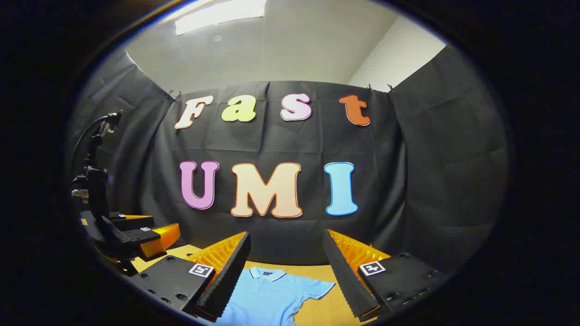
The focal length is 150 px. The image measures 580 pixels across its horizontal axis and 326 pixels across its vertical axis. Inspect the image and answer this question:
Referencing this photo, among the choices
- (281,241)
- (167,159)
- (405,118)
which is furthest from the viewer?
(405,118)

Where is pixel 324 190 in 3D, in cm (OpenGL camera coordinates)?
(17.6, -15.5, -71.8)

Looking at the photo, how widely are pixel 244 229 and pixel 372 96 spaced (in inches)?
57.55

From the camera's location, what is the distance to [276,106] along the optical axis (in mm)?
914

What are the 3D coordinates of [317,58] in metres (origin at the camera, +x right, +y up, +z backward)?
(0.465, 2.005, -1.859)

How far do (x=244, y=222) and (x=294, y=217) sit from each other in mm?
258

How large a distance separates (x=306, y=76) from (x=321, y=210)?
8.774 ft

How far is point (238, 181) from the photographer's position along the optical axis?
71.2 cm

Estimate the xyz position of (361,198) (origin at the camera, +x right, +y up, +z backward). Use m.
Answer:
(0.378, -0.208, -0.695)

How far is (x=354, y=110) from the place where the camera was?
3.076 feet

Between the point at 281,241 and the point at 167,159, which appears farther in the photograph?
the point at 167,159

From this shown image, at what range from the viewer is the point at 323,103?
940 millimetres

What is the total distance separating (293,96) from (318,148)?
49.4 cm

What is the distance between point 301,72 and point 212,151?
7.817ft

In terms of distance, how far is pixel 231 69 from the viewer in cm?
191.4

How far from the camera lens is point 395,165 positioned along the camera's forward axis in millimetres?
776

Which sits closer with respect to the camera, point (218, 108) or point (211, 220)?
point (211, 220)

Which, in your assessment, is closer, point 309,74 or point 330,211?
point 330,211

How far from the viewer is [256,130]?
810mm

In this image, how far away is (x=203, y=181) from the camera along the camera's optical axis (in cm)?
67.7

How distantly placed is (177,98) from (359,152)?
153.4cm

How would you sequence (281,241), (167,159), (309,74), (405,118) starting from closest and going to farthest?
(281,241) < (167,159) < (405,118) < (309,74)

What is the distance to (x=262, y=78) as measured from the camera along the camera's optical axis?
7.444 ft
